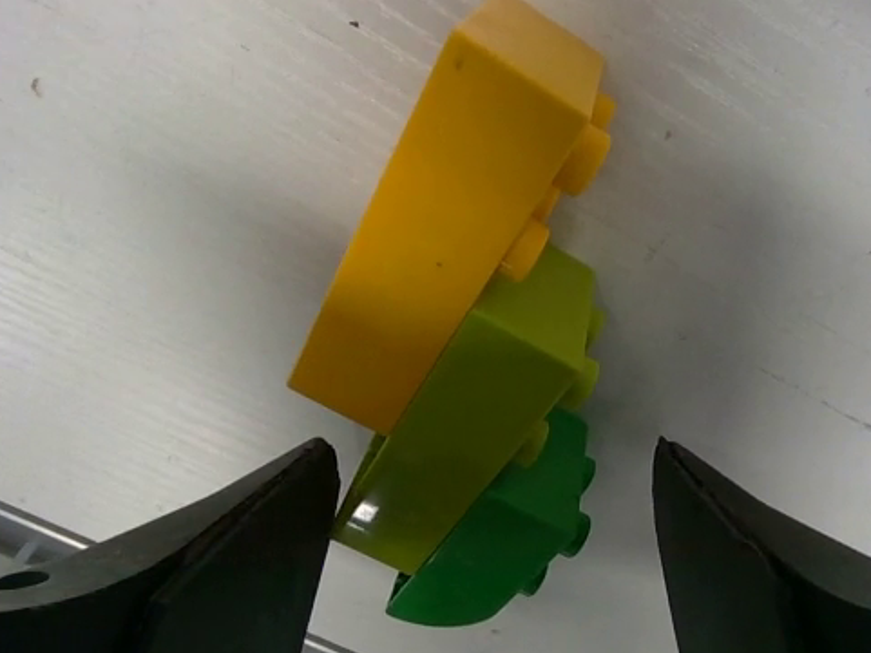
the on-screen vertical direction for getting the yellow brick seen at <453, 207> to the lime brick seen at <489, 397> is down
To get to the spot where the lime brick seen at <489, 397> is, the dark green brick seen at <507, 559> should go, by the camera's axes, 0.00 meters left, 0.03 meters up and 0.02 meters back.
